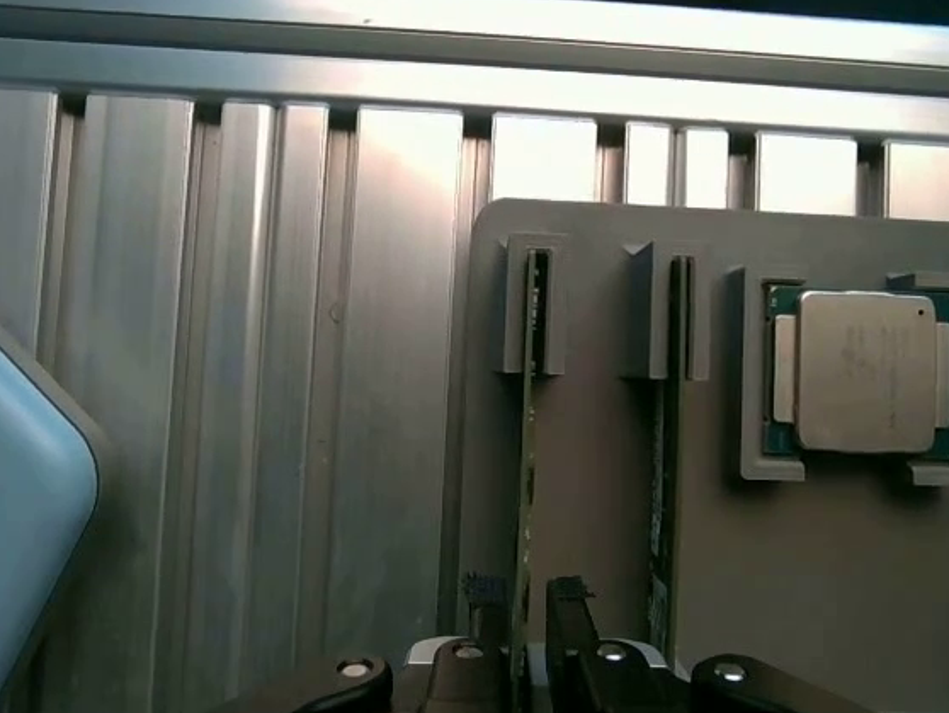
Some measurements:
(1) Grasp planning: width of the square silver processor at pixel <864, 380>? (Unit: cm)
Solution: About 3.8 cm
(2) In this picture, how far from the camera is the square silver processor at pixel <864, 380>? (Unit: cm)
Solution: About 17.7 cm
